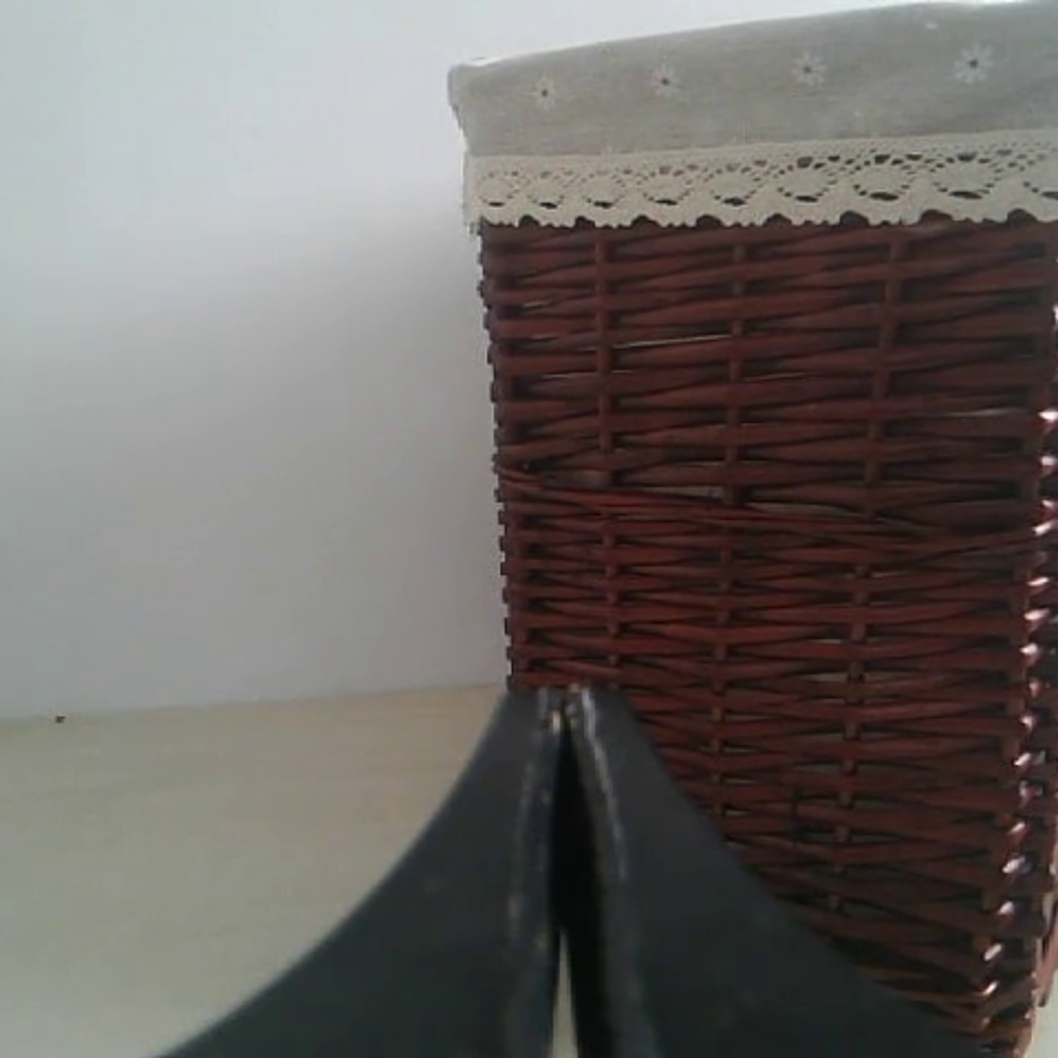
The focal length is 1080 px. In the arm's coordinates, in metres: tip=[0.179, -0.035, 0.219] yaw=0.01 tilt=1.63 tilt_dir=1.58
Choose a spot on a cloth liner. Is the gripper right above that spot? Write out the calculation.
Cloth liner: at (825, 76)
Going straight down, the gripper lands: below the picture
Gap right in the picture ≈ 0.079 m
Gap up in the picture ≈ 0.238 m
Picture right, in the arm's axes = (cos(yaw), sin(yaw)) = (cos(0.01), sin(0.01)) = (1.000, 0.010)
Picture up, in the arm's axes = (-sin(yaw), cos(yaw)) = (-0.010, 1.000)
Move = gap right * picture right + gap up * picture up = 0.079 * (1.000, 0.010) + 0.238 * (-0.010, 1.000) = (0.077, 0.239) m
Target = tip + move = (0.179, -0.035) + (0.077, 0.239) = (0.256, 0.204) m
Distance to move = sqrt(0.077^2 + 0.239^2) = 0.251 m
Lined up (within 0.02 m)? 0.251 >= 0.02, so no
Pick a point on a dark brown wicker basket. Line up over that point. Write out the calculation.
Dark brown wicker basket: at (825, 574)
Going straight down, the gripper lands: below the picture
Gap right in the picture ≈ 0.089 m
Gap up in the picture ≈ 0.236 m
Picture right, in the arm's axes = (cos(yaw), sin(yaw)) = (cos(0.01), sin(0.01)) = (1.000, 0.010)
Picture up, in the arm's axes = (-sin(yaw), cos(yaw)) = (-0.010, 1.000)
Move = gap right * picture right + gap up * picture up = 0.089 * (1.000, 0.010) + 0.236 * (-0.010, 1.000) = (0.087, 0.237) m
Target = tip + move = (0.179, -0.035) + (0.087, 0.237) = (0.266, 0.202) m
Distance to move = sqrt(0.087^2 + 0.237^2) = 0.252 m
Lined up to begin with (within 0.02 m)? 0.252 >= 0.02, so no
